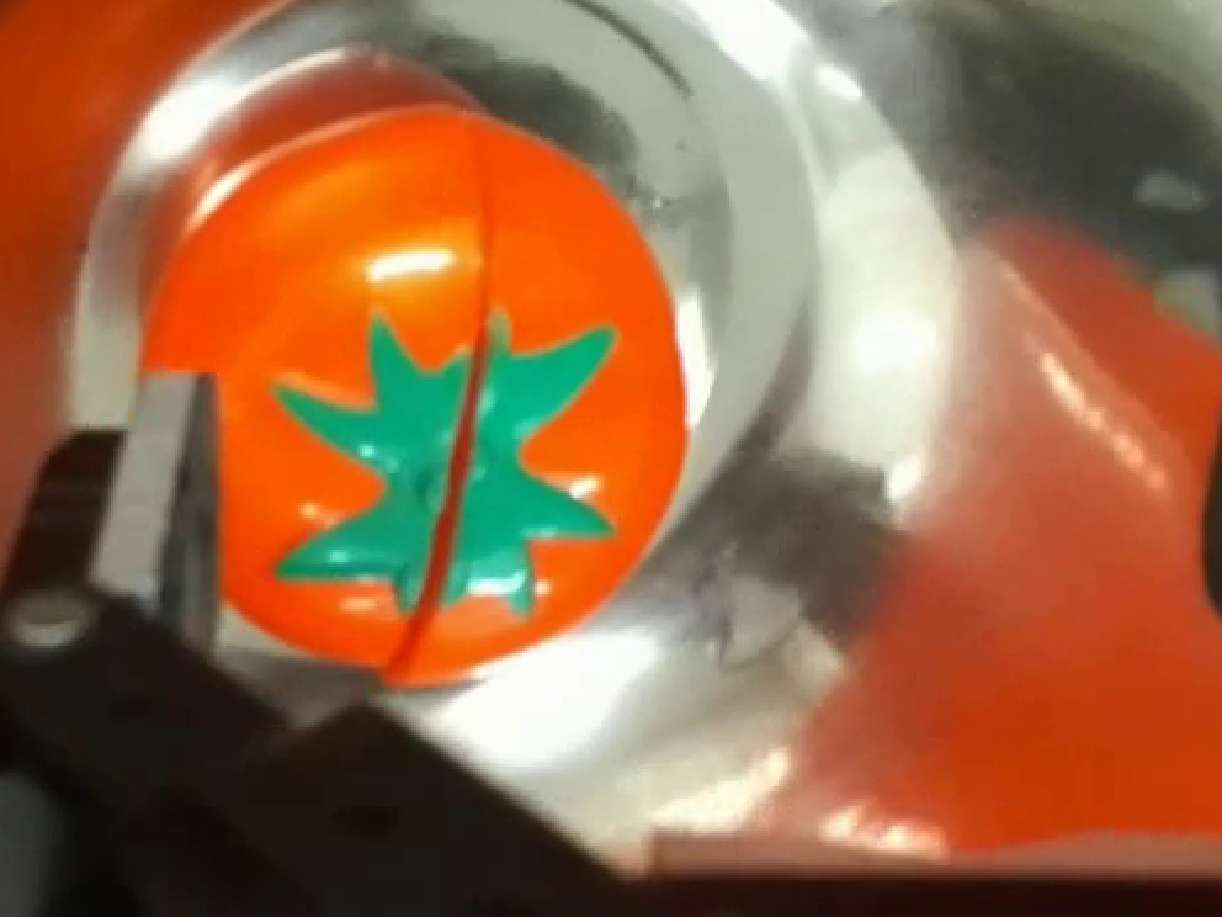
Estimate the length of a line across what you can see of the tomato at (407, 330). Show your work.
Real span ~ 5.7 cm
Edge pixels: (340, 126), (514, 653)
Span in the image = sqrt((514 - 340)**2 + (653 - 126)**2) = 555 px
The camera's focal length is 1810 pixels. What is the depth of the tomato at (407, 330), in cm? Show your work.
Depth = focal length * real span / span in the image = 1810 * 5.7 / 555 = 18.6 cm
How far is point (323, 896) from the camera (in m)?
0.09
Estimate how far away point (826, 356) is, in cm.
21.0
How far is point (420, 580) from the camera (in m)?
0.18
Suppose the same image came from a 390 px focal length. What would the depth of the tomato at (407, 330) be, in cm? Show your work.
Depth = focal length * real span / span in the image = 390 * 5.7 / 555 = 4.0 cm
